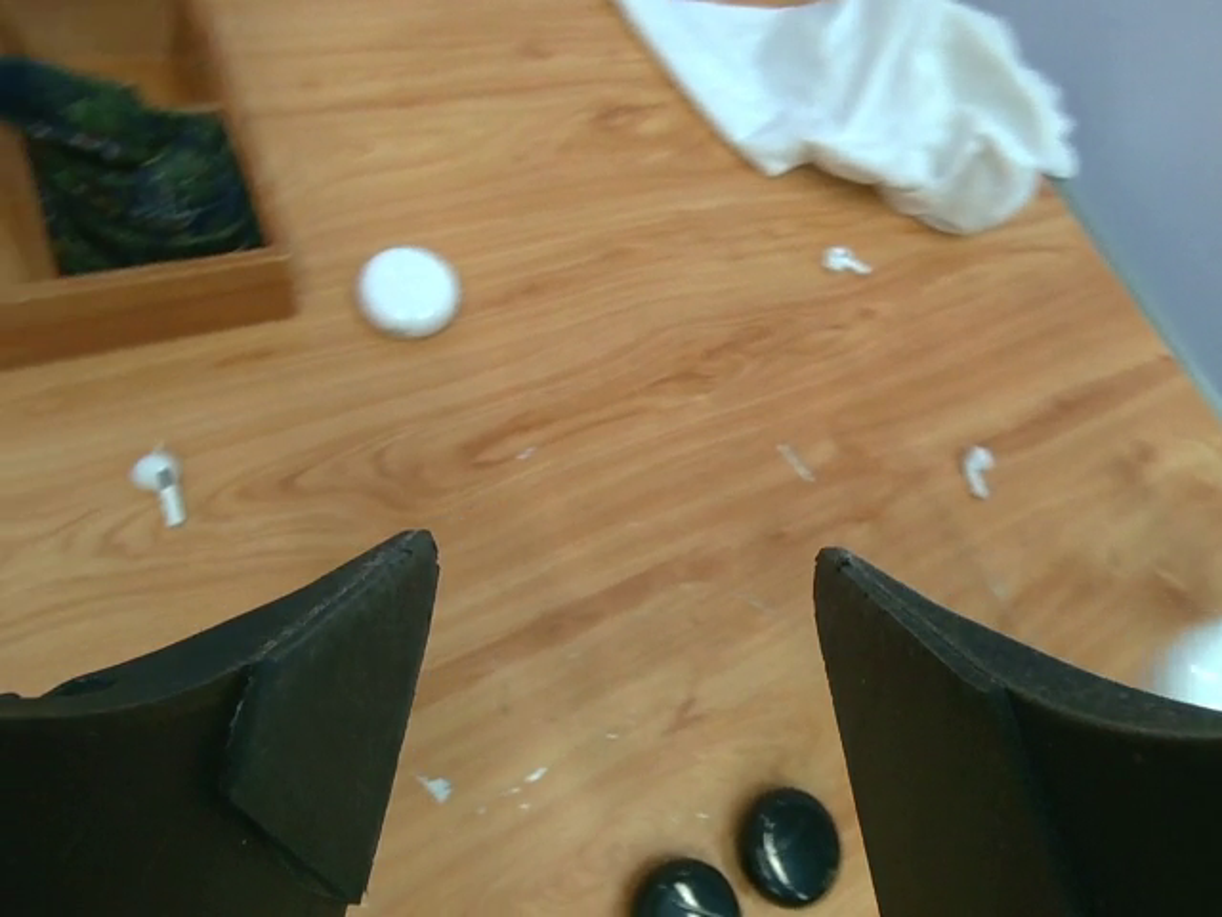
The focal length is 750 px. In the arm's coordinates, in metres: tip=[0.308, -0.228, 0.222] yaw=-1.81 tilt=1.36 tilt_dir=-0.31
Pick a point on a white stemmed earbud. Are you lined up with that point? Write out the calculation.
White stemmed earbud: at (159, 472)
Spot straight below the gripper: (482, 710)
Error right in the image ≈ -0.148 m
Error up in the image ≈ 0.084 m
Image right, in the arm's axes = (cos(yaw), sin(yaw)) = (cos(-1.81), sin(-1.81)) = (-0.237, -0.972)
Image up, in the arm's axes = (-sin(yaw), cos(yaw)) = (0.972, -0.237)
Move = error right * image right + error up * image up = -0.148 * (-0.237, -0.972) + 0.084 * (0.972, -0.237) = (0.117, 0.124) m
Target = tip + move = (0.308, -0.228) + (0.117, 0.124) = (0.425, -0.104) m
Distance to move = sqrt(0.117^2 + 0.124^2) = 0.170 m
Lined up (within 0.02 m)? 0.170 >= 0.02, so no
